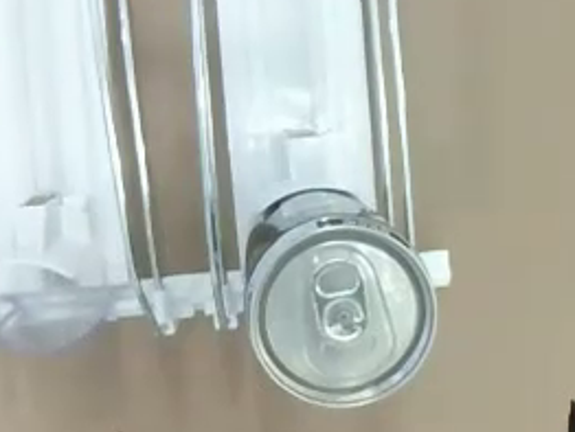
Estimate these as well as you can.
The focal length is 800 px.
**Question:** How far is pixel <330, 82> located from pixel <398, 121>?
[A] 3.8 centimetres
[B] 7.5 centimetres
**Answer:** [A]

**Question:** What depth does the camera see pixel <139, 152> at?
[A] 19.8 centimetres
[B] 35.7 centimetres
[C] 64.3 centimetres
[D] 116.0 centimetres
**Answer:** [B]

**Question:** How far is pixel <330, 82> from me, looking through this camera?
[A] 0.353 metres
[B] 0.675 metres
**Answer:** [A]

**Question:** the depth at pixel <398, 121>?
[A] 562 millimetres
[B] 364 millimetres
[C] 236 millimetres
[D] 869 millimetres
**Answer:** [B]

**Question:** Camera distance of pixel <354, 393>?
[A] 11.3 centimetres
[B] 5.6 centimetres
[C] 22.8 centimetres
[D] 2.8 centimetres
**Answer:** [C]

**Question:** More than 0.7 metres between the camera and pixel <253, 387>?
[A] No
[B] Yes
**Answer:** [A]

